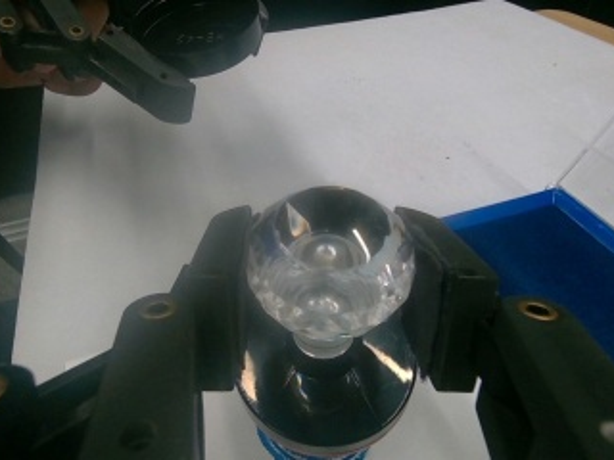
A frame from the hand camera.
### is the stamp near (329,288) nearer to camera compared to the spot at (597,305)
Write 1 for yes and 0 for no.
1

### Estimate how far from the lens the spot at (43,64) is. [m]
The camera is 0.155m from the spot at (43,64).

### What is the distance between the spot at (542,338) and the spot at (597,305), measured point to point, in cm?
It comes to 13.1cm.

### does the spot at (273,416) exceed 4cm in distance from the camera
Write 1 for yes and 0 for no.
1

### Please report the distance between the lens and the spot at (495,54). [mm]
Around 379mm.

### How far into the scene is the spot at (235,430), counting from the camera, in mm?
Roughly 143mm.

